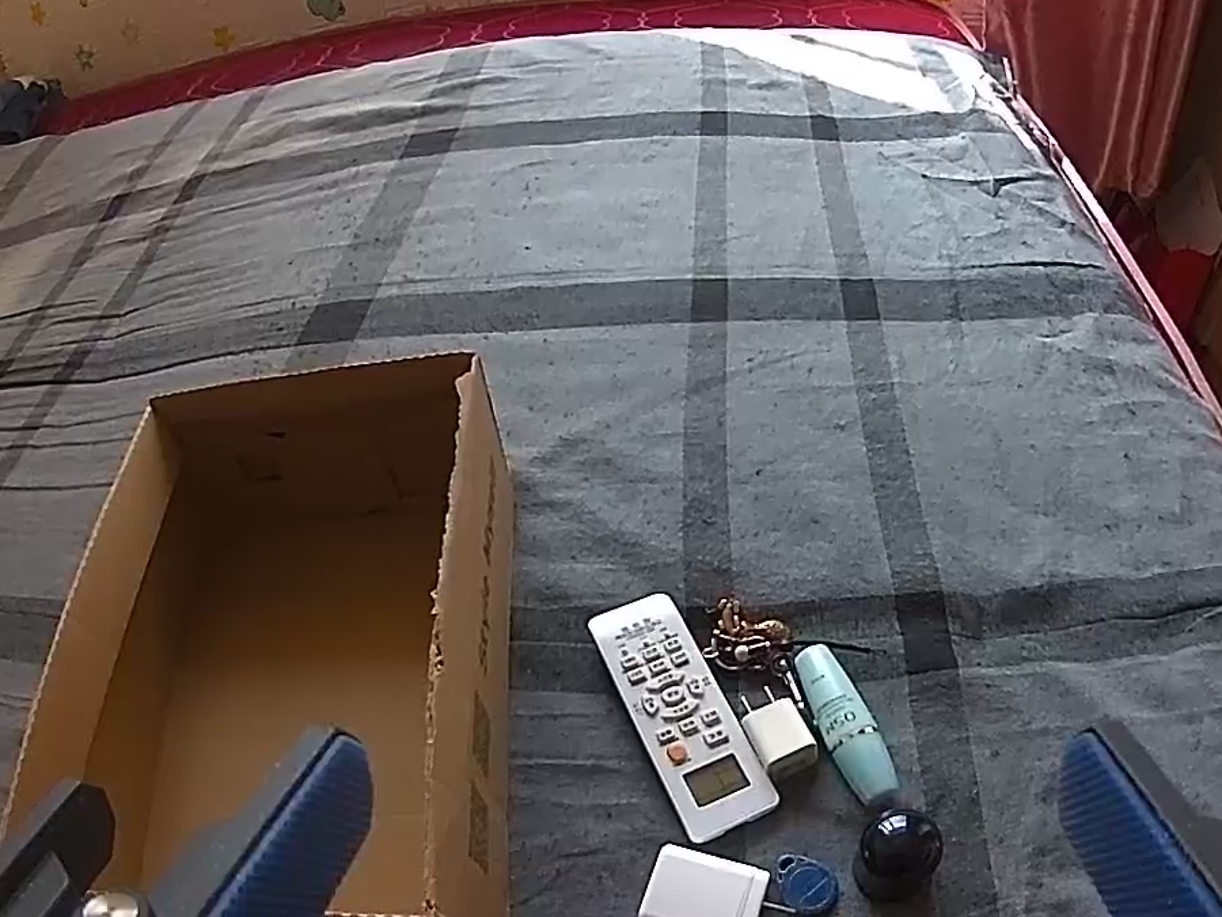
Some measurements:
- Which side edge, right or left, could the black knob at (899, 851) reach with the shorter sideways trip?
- right
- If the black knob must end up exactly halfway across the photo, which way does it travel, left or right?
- left
